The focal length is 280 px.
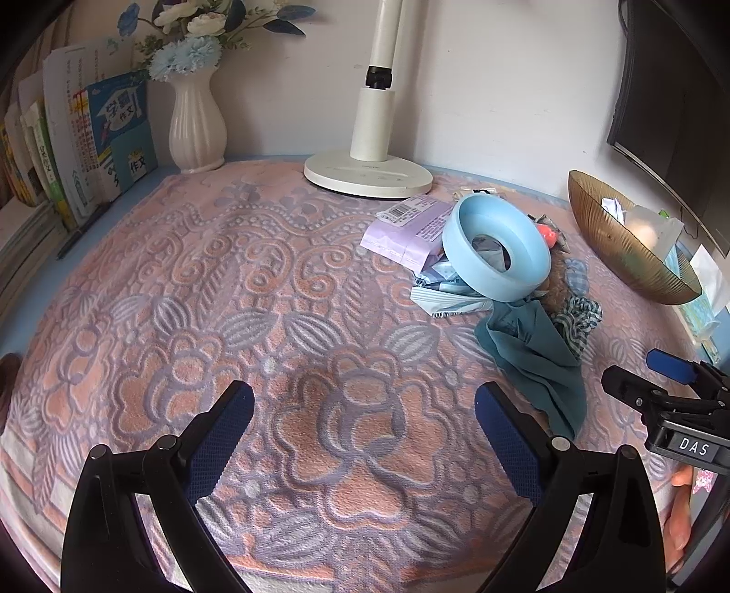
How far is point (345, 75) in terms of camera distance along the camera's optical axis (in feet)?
1.008

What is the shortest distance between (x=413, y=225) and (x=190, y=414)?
0.166m

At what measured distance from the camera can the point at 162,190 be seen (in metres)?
0.270

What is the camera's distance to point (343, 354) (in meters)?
0.151

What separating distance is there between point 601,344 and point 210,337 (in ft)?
0.953

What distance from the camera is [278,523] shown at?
87 millimetres

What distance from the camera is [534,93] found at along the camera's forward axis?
0.292 metres

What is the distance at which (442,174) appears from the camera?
0.367m

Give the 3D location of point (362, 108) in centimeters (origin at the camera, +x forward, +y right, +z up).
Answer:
(28.4, 0.0, 24.0)

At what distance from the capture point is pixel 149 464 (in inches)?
1.95

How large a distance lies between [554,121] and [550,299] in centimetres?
40.2

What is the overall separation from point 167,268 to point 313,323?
0.417ft

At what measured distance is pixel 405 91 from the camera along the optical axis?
325 mm

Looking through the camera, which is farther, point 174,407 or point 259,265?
point 259,265

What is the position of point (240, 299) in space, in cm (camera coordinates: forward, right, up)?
(16.8, -7.8, 0.3)

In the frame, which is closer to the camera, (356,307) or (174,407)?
(174,407)

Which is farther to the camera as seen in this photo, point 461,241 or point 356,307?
point 356,307

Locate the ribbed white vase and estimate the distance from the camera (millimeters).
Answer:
(196, 123), 279 millimeters
